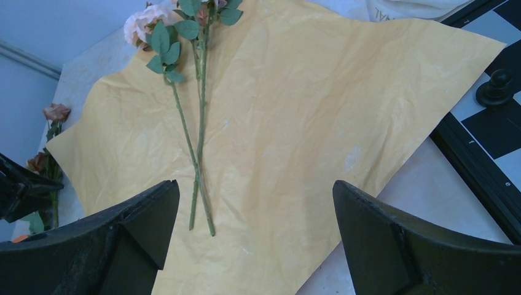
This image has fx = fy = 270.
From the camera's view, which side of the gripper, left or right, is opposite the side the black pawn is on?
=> left
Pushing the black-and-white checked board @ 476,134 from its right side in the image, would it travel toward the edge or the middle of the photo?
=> the middle
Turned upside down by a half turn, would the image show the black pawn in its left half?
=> yes
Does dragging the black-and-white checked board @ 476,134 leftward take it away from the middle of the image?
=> no
